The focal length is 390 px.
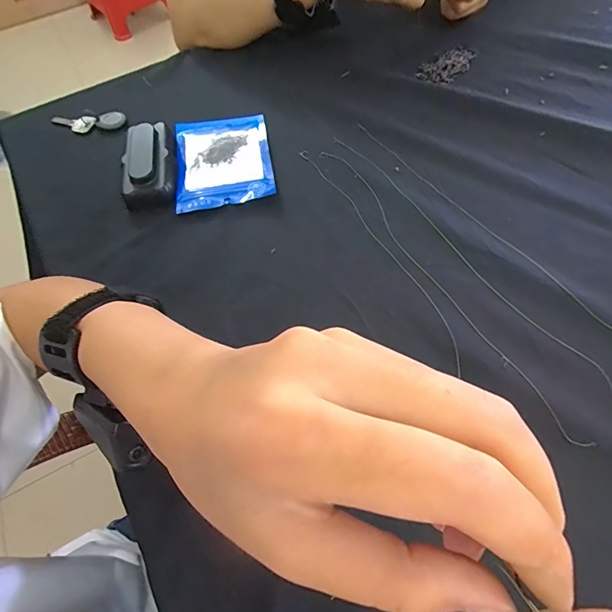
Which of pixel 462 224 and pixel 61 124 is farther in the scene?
pixel 61 124

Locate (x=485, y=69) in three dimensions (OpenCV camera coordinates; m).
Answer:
(0.217, -0.286, 0.468)

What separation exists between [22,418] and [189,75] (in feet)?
1.55

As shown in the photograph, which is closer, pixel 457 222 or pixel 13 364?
pixel 13 364

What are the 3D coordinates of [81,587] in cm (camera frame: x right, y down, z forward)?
(-17.3, 21.7, 29.8)

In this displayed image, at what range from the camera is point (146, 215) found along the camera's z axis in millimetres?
380

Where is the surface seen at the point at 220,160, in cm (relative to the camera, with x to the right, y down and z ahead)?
(-9.0, -15.3, 40.8)

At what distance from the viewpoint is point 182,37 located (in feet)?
1.65

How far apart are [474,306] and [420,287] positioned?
0.150ft

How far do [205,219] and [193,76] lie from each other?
282mm

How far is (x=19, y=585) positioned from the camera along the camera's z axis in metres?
0.25

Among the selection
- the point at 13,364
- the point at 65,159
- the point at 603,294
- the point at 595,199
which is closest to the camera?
the point at 13,364

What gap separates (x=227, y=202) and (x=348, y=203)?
0.12 m

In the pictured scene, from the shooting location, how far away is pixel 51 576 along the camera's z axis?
27.4 cm

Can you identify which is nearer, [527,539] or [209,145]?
[527,539]

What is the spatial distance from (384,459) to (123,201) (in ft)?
1.25

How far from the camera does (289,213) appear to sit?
14.48 inches

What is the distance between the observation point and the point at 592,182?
1.193ft

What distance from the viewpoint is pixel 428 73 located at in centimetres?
45.9

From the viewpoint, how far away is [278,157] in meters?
0.40

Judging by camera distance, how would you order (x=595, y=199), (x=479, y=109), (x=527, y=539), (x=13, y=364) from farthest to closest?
(x=479, y=109) > (x=595, y=199) > (x=13, y=364) > (x=527, y=539)

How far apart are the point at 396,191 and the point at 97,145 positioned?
341mm

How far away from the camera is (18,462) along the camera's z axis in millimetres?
248
